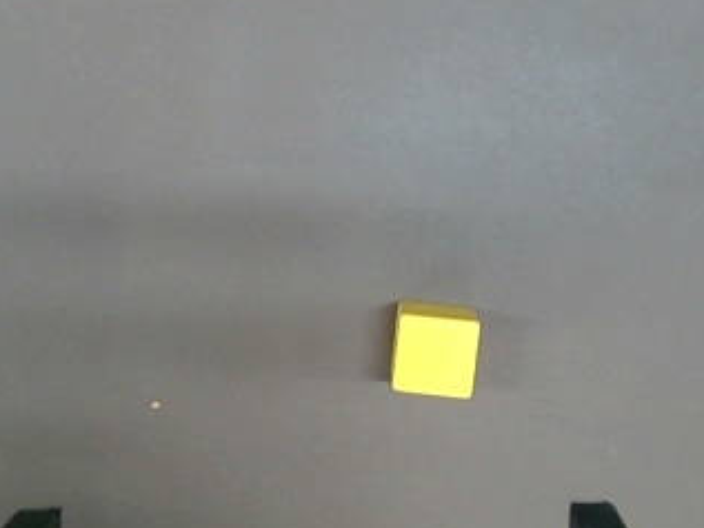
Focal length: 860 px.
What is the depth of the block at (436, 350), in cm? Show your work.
Real size ≈ 5.3 cm
Edge pixels: (392, 346), (479, 354)
Size in the image = √((479 − 392)² + (354 − 346)²) = 87 px
Depth = focal length × real size ÷ size in the image = 860 × 5.3 ÷ 87 = 52.4 cm
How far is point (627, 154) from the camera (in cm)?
56.7
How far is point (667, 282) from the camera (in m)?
0.572
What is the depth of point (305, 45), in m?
0.563
